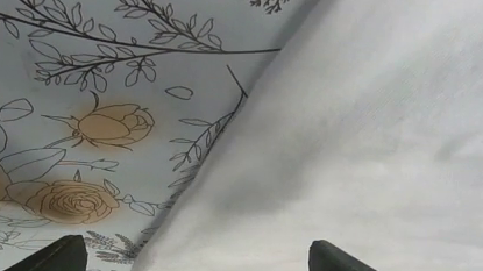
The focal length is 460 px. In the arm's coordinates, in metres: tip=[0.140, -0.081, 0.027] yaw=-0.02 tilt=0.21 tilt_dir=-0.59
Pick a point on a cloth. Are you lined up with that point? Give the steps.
Cloth: at (406, 135)
Spot straight below the gripper: (189, 220)
Error right in the image ≈ 0.068 m
Error up in the image ≈ 0.028 m
Image right, in the arm's axes = (cos(yaw), sin(yaw)) = (cos(-0.02), sin(-0.02)) = (1.000, -0.020)
Image up, in the arm's axes = (-sin(yaw), cos(yaw)) = (0.020, 1.000)
Move = error right × image right + error up × image up = 0.068 × (1.000, -0.020) + 0.028 × (0.020, 1.000) = (0.069, 0.027) m
New position = tip + move = (0.140, -0.081) + (0.069, 0.027) = (0.209, -0.054) m
Distance to move = √(0.069² + 0.027²) = 0.074 m
Lined up (within 0.02 m)? 0.074 ≥ 0.02, so no
